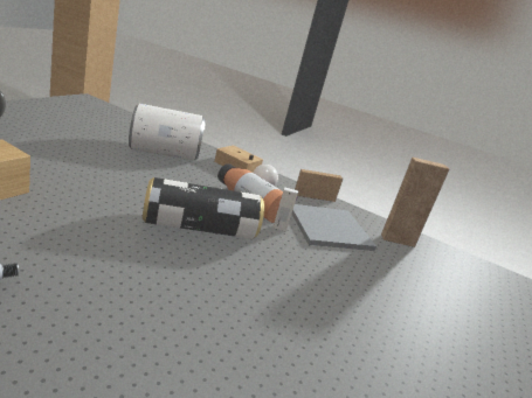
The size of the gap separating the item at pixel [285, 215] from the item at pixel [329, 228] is 2.0 cm.
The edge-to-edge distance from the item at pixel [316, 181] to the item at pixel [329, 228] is 4.1 cm.
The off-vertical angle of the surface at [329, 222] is 90 degrees.
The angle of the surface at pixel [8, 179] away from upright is 0 degrees.
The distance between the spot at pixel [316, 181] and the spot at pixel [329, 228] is 10.6 cm.
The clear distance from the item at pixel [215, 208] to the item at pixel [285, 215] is 2.8 cm.
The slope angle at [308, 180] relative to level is 89 degrees.
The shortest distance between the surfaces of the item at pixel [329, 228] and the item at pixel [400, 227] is 2.9 cm.
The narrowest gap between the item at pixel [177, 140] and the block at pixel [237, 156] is 2.9 cm.
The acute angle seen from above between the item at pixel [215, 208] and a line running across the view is 7 degrees.
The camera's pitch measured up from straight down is 65 degrees.
